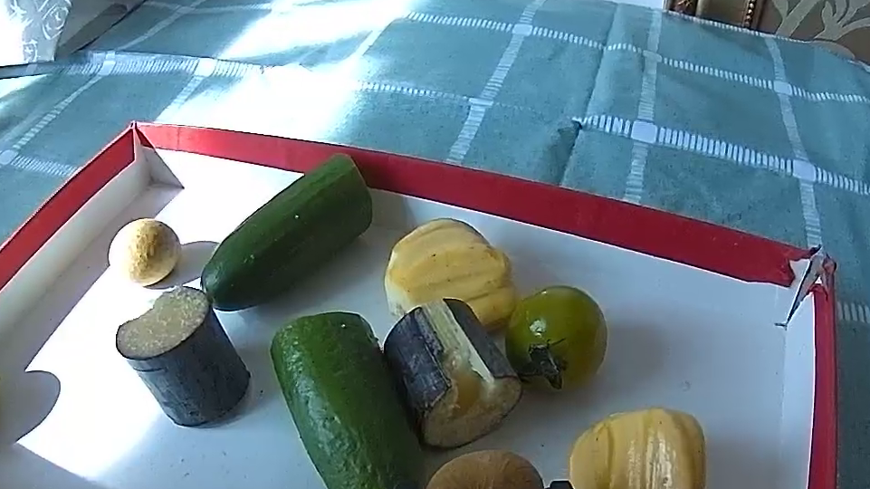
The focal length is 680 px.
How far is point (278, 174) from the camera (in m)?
0.29
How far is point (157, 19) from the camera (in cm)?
44.4
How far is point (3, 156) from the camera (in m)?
0.33
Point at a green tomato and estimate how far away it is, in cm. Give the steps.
Pixel: (556, 343)
Edges: (543, 386), (570, 287)
Span in the image = sqrt((570 - 543)**2 + (386 - 287)**2) = 103 px
Real span ~ 3.3 cm
Distance = focal length * real span / span in the image = 680 * 3.3 / 103 = 21.8 cm
